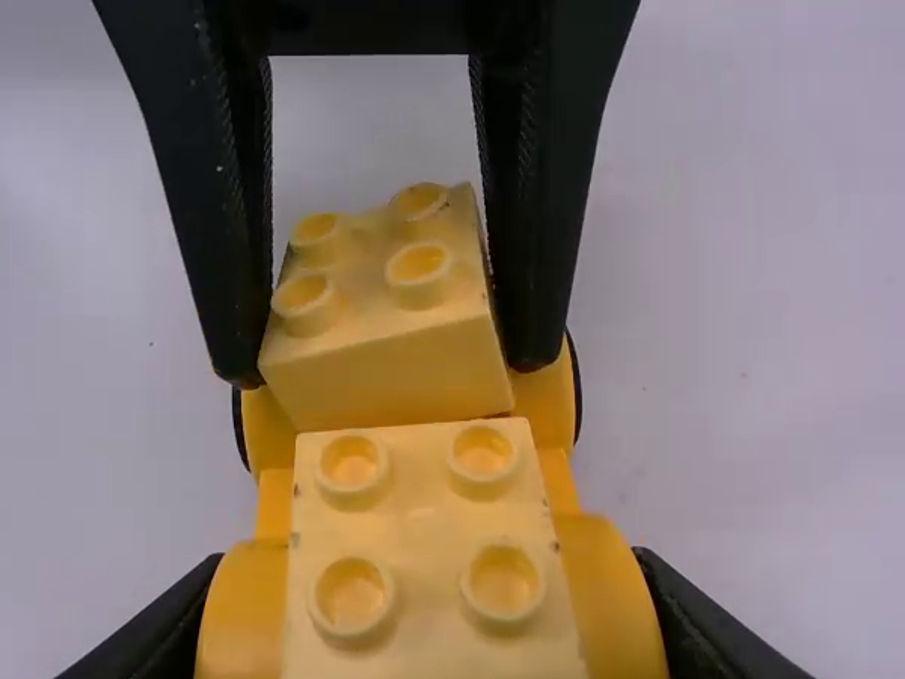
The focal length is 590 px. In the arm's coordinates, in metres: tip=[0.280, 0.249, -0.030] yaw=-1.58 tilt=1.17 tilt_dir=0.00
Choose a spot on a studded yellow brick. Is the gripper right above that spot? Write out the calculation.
Studded yellow brick: at (392, 341)
Spot straight below the gripper: (428, 586)
Error right in the picture ≈ -0.005 m
Error up in the picture ≈ 0.023 m
Picture right, in the arm's axes = (cos(yaw), sin(yaw)) = (cos(-1.58), sin(-1.58)) = (-0.009, -1.000)
Picture up, in the arm's axes = (-sin(yaw), cos(yaw)) = (1.000, -0.009)
Move = error right × picture right + error up × picture up = -0.005 × (-0.009, -1.000) + 0.023 × (1.000, -0.009) = (0.023, 0.005) m
Goal = tip + move = (0.280, 0.249) + (0.023, 0.005) = (0.303, 0.254) m
Length of the move = √(0.023² + 0.005²) = 0.024 m
Lined up (within 0.02 m)? 0.024 ≥ 0.02, so no
